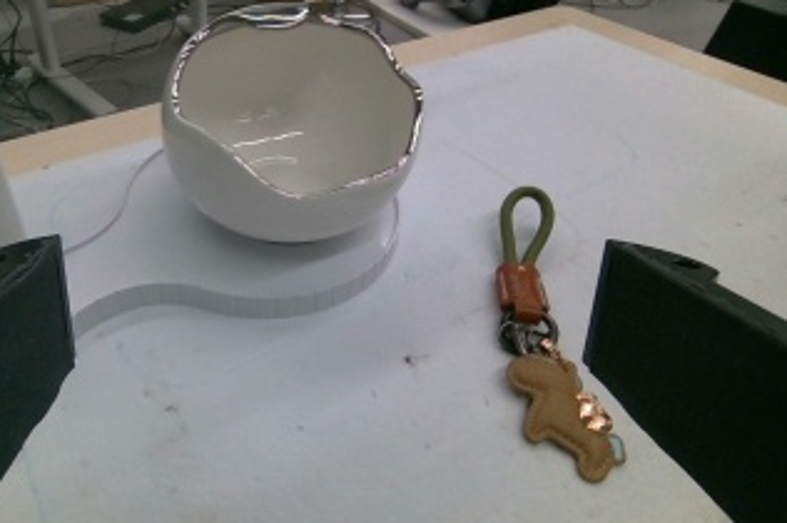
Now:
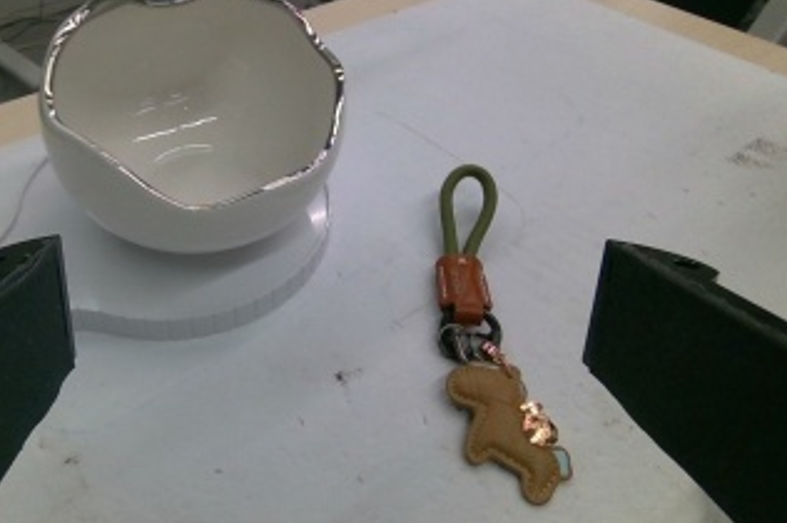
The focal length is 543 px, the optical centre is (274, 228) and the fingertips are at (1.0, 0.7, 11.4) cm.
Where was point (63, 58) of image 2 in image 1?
[188, 68]
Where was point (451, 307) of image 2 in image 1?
[511, 307]
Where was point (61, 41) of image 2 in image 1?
[186, 54]
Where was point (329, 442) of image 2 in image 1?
[400, 413]
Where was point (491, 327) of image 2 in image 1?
[549, 327]
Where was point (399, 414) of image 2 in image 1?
[463, 395]
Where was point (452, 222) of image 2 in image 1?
[511, 236]
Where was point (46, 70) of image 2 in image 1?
[172, 77]
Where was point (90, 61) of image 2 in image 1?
[208, 72]
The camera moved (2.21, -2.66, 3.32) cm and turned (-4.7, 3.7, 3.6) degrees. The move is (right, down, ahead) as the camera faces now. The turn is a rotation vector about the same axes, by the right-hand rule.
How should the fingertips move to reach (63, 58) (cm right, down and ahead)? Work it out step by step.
Match in image 1: (188, 68)
Lens distortion: small
Corrected for the turn = (188, 68) rotated by (4.7, -3.7, -3.6) degrees = (137, 23)
Parallax in x = 137 − 63 = 74 px
Pixels from centre = 137 − 274 = -137 px
Depth = (focal length × move right − pixels from centre × move ahead) ÷ parallax = (543 × 2.21 − (-137) × 3.32) ÷ 74 = (1200.03 − (-454.84)) ÷ 74 = 1654.87 ÷ 74 = 22.4 cm
Right of the camera = (x − centre x) × depth ÷ focal length = (63 − 274) × 22.4 ÷ 543 = -8.7 cm
Down from the camera = (y − centre y) × depth ÷ focal length = (58 − 228) × 22.4 ÷ 543 = -7.0 cm
Offset = (right, down, depth) − fingertips = (-8.7, -7.0, 22.4) − (1.0, 0.7, 11.4) = (-9.7, -7.7, 11.0) cm
Would the fingertips close on that exact spot? no
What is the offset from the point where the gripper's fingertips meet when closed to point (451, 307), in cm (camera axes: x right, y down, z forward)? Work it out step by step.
Match in image 1: (511, 307)
Lens distortion: small
Corrected for the turn = (511, 307) rotated by (4.7, -3.7, -3.6) degrees = (472, 247)
Parallax in y = 247 − 307 = -60 px
Pixels from centre = 247 − 228 = 19 px
Depth = (focal length × move down − pixels from centre × move ahead) ÷ parallax = (543 × (-2.66) − 19 × 3.32) ÷ (-60) = (-1444.38 − 63.08) ÷ (-60) = -1507.46 ÷ (-60) = 25.1 cm
Right of the camera = (x − centre x) × depth ÷ focal length = (451 − 274) × 25.1 ÷ 543 = 8.2 cm
Down from the camera = (y − centre y) × depth ÷ focal length = (307 − 228) × 25.1 ÷ 543 = 3.7 cm
Offset = (right, down, depth) − fingertips = (8.2, 3.7, 25.1) − (1.0, 0.7, 11.4) = (7.2, 3.0, 13.7) cm
Would the fingertips close on that exact spot? no
